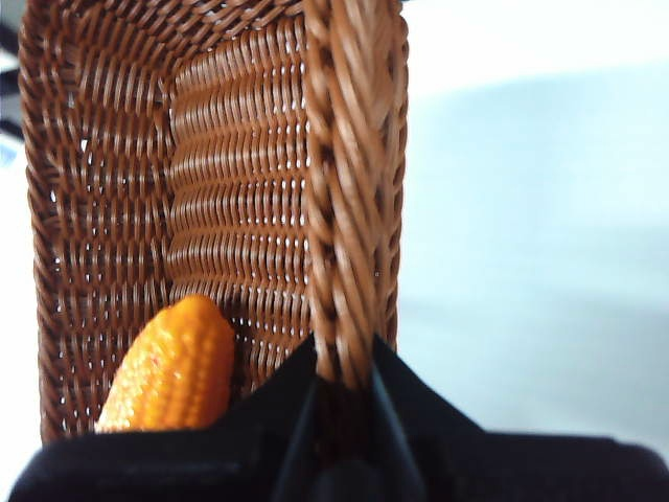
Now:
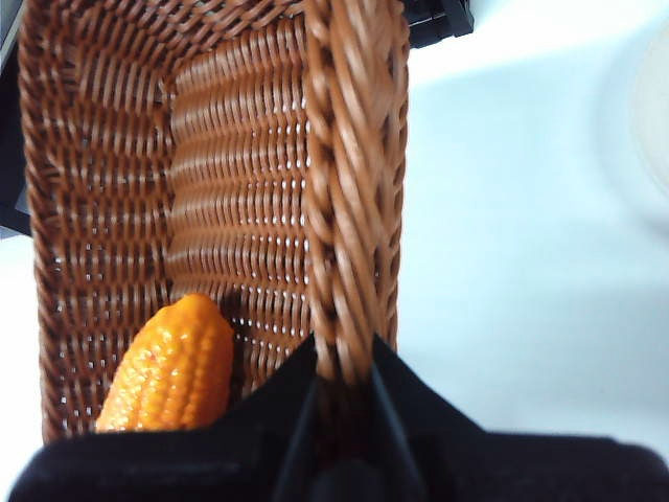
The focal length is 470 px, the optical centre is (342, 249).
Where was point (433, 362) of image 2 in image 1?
[584, 331]
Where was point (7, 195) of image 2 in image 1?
hidden
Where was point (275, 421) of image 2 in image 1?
on the gripper
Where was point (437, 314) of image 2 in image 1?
[596, 277]
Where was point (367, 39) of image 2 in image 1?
moved
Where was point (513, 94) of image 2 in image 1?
out of view
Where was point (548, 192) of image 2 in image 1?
out of view
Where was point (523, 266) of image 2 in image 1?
out of view
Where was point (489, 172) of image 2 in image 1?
out of view
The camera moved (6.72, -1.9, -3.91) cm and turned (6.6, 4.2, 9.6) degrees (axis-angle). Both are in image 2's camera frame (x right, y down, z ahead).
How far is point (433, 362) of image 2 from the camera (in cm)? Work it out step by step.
Match in image 1: (584, 331)
Lens distortion: small
With the camera's turn undone = (584, 331) rotated by (-6.6, -4.2, -9.6) degrees = (561, 345)
Parallax in x = 561 - 433 = 128 px
Pixels from centre = 561 - 342 = 219 px
Depth = (focal length * move right - pixels from centre * move ahead) / parallax = (470 * 6.72 - 219 * (-3.91)) / 128 = (3158.4 - (-856.29)) / 128 = 4014.69 / 128 = 31.4 cm
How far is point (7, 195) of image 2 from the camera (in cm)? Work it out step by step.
Match in image 1: hidden, so can't triangulate
Depth: about 56.5 cm
